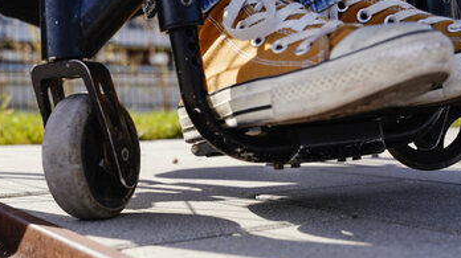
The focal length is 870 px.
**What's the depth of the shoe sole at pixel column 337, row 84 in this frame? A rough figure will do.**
Around 77cm.

